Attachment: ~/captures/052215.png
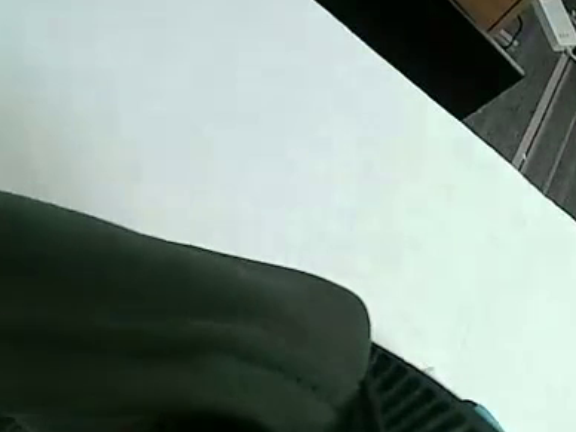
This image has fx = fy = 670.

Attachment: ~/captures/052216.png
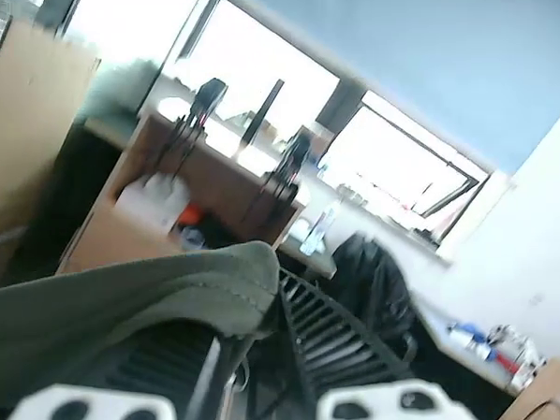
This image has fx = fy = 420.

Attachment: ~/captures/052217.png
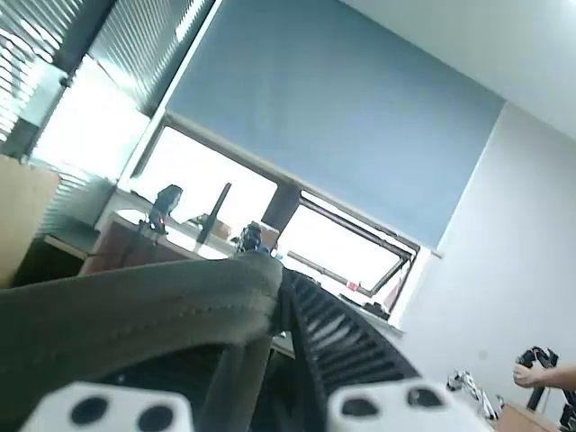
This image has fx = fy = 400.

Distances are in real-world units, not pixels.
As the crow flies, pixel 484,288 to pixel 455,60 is 146.2 centimeters.
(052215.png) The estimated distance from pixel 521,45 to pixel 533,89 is 12.0 centimeters.
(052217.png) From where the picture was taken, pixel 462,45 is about 239.6 centimeters away.
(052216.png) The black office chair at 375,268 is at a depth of 205.4 centimeters.
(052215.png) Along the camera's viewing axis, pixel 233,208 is 34.8 centimeters out.
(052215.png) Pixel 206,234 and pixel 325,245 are 6.3 centimeters apart.
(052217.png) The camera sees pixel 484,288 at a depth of 265.9 centimeters.
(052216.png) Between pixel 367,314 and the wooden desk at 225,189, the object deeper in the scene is pixel 367,314.
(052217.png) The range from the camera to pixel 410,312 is 257.8 centimeters.
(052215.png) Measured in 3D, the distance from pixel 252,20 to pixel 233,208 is 12.2 centimeters.
